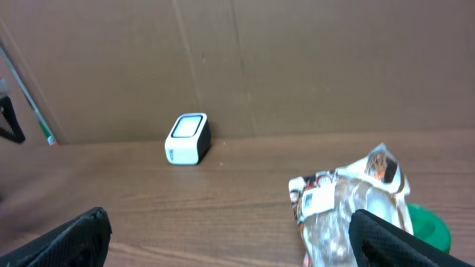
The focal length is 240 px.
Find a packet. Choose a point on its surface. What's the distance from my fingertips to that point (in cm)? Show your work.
Where the fingertips would meet: at (234, 220), depth ≈ 9.5 cm
Packet: at (367, 185), depth ≈ 25.3 cm
Ahead = object depth − fingertip depth = 25.3 − 9.5 = 15.8 cm
Right of the fingertips ≈ 14.0 cm
Down from the fingertips ≈ 2.2 cm
Total distance = √(ahead² + right² + down²) = √(15.8² + 14.0² + 2.2²) = 21.2 cm
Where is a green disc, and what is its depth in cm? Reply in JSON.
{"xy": [431, 229], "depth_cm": 22.0}
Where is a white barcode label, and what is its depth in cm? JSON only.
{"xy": [319, 196], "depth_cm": 28.4}
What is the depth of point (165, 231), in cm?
40.0
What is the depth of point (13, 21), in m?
0.74
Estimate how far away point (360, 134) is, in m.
0.56
